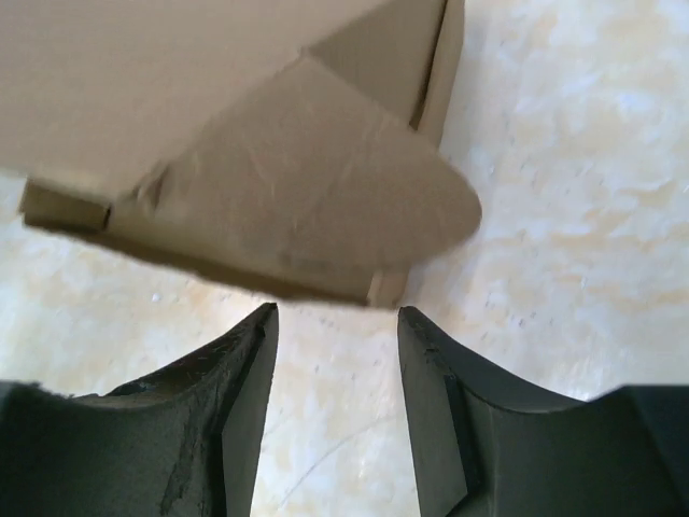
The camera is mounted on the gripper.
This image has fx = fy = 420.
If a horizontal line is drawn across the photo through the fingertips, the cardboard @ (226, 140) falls above it.
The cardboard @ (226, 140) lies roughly 80 mm from the fingertips.
